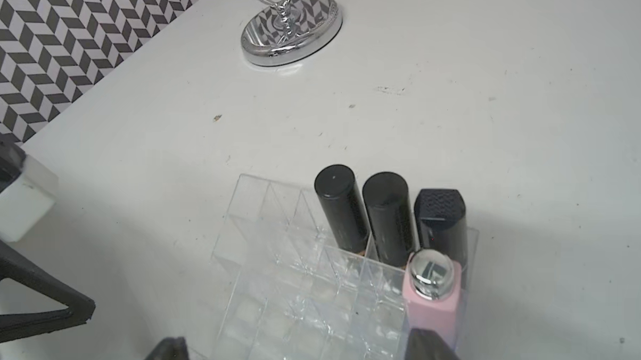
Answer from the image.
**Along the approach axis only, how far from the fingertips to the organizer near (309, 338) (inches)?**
3.5 in

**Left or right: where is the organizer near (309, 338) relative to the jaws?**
right

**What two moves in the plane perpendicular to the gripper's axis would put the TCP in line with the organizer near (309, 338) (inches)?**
0.8 in to the right / 4.6 in down

